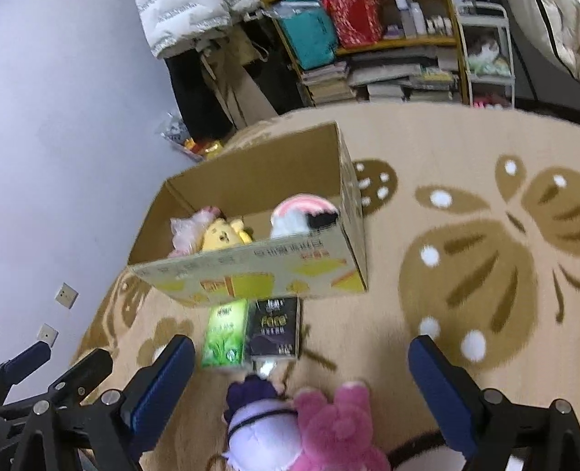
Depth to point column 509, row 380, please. 15.7 cm
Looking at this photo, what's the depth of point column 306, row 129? 28.8 cm
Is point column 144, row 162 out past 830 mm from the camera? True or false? True
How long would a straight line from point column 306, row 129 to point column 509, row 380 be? 31.3 cm
